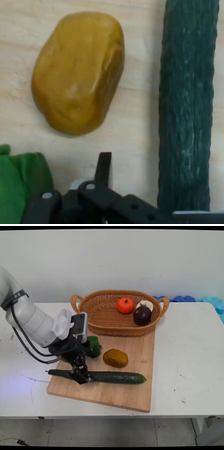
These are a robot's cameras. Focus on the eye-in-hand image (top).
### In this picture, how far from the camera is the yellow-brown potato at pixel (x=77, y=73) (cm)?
It's 22.3 cm away.

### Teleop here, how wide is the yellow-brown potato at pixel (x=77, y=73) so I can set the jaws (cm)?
Roughly 6.1 cm.

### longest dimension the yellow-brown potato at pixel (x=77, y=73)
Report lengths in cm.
I'd put the yellow-brown potato at pixel (x=77, y=73) at 9.0 cm.

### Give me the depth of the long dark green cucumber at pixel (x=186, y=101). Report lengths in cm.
22.5 cm.

